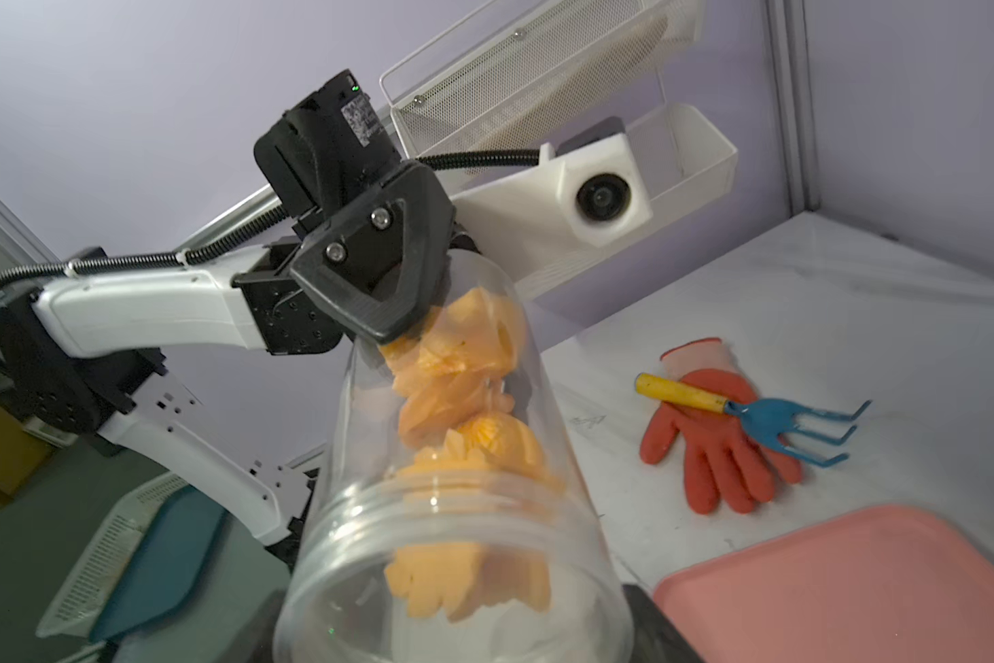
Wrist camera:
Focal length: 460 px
- To push the orange glove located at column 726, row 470 off the farther of the photo's left and right edges, which side of it do I poke, right or left?
A. right B. left
- A.
- Suppose a fan blew on the orange glove from the side that faces away from the centre of the picture. Which way would it get pushed, right or left?
A. right B. left
- B.
